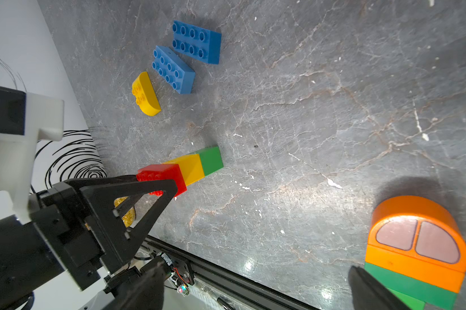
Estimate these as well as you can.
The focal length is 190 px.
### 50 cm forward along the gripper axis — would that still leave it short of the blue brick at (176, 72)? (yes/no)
No.

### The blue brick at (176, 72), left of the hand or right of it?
Left.

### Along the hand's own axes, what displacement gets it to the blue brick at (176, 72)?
11.2 cm to the left, 8.2 cm up, 22.3 cm forward.

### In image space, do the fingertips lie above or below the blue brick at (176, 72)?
Below.

